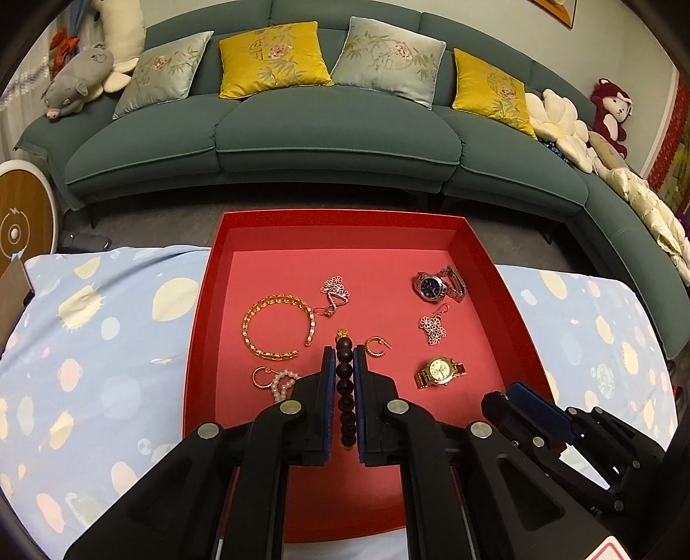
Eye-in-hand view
What depth does the camera see the surface at (416, 506) at? Report lengths in millimetres. A rough figure will do.
Answer: Close to 41 millimeters.
Quick one: depth of the surface at (364, 259)? Report lengths in millimetres. A rough figure will do.
Answer: Estimated at 263 millimeters.
What's the depth to the surface at (499, 322)? Report lengths in millimetres. A rough figure will do.
Answer: I'd say 207 millimeters.
Now determine: the surface at (518, 204) or the surface at (536, 455), which is farther from the camera?
Answer: The surface at (518, 204).
In three-dimensional space, how far apart are the surface at (518, 204) and the surface at (393, 282)? Report lengths in millimetres. A rough figure will do.
Answer: Roughly 848 millimeters in a straight line.
Under 400 millimeters from the camera, the surface at (224, 408)? Reply YES or NO.
Answer: YES
Can you tell how far the surface at (393, 282) is from the camera? Report lengths in millimetres. A rough figure will do.
Answer: I'd say 251 millimeters.
